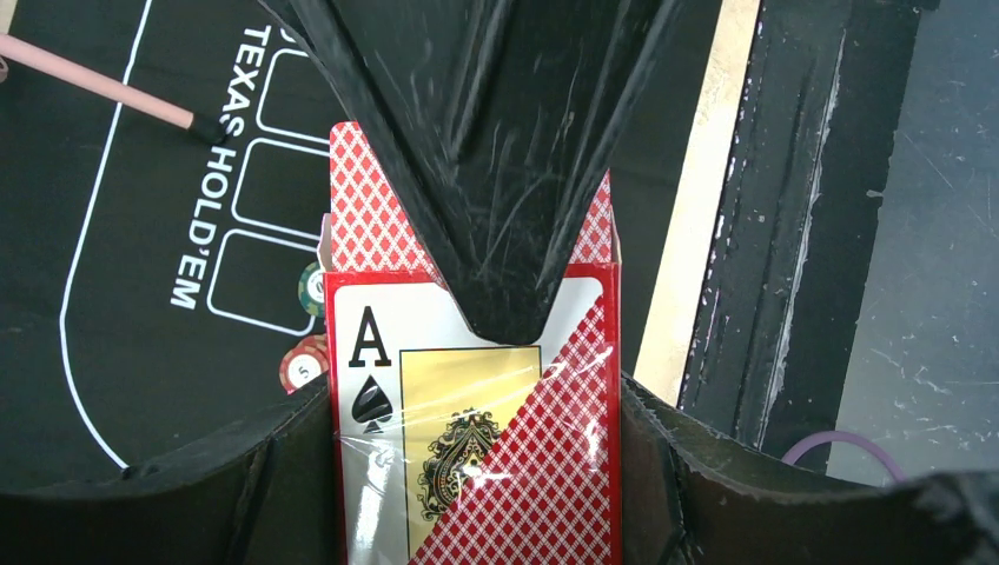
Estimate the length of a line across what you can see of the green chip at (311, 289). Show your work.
True span ≈ 4.0 cm
Edges: (311, 264), (311, 314)
Span in pixels = 314 - 264 = 50 px
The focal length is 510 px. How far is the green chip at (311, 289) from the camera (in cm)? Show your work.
Distance = focal length · true span / span in pixels = 510 · 4.0 / 50 = 40.8 cm
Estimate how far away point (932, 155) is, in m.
0.37
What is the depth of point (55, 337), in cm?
42.3
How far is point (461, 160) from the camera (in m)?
0.08
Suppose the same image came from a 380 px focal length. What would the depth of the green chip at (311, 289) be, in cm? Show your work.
Distance = focal length · true span / span in pixels = 380 · 4.0 / 50 = 30.4 cm
